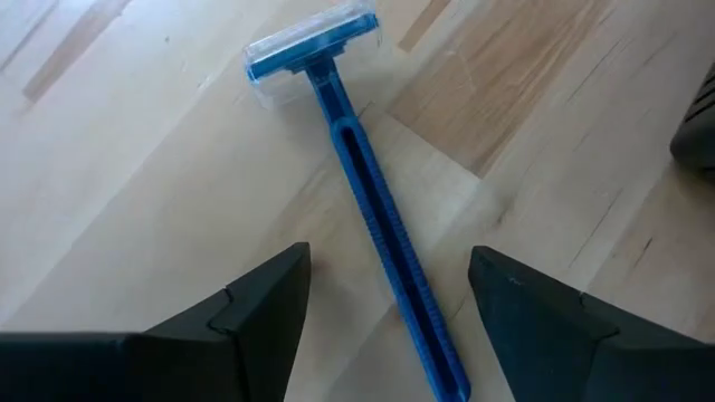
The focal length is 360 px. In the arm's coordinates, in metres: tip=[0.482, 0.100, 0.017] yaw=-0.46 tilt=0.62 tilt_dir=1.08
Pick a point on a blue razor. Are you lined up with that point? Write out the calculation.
Blue razor: at (369, 212)
Going straight down, the gripper lands at: (393, 266)
Gap right in the picture ≈ -0.007 m
Gap up in the picture ≈ 0.016 m
Picture right, in the arm's axes = (cos(yaw), sin(yaw)) = (cos(-0.46), sin(-0.46)) = (0.896, -0.444)
Picture up, in the arm's axes = (-sin(yaw), cos(yaw)) = (0.444, 0.896)
Move = gap right × picture right + gap up × picture up = -0.007 × (0.896, -0.444) + 0.016 × (0.444, 0.896) = (0.001, 0.017) m
Goal = tip + move = (0.482, 0.100) + (0.001, 0.017) = (0.483, 0.117) m
Length of the move = √(0.001² + 0.017²) = 0.017 m
Lined up (within 0.02 m)? 0.017 < 0.02, so yes
